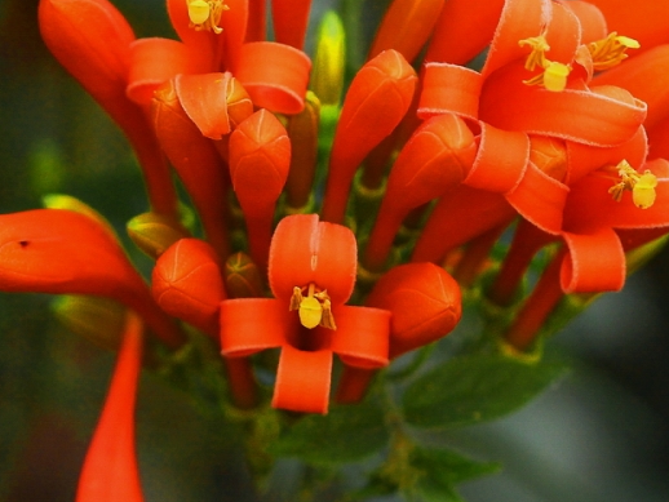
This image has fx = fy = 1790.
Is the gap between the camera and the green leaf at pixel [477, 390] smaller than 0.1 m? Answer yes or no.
No
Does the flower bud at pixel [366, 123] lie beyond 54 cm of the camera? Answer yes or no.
No
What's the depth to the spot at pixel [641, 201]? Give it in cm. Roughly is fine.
About 24 cm
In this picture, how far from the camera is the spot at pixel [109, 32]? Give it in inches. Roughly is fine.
About 10 in
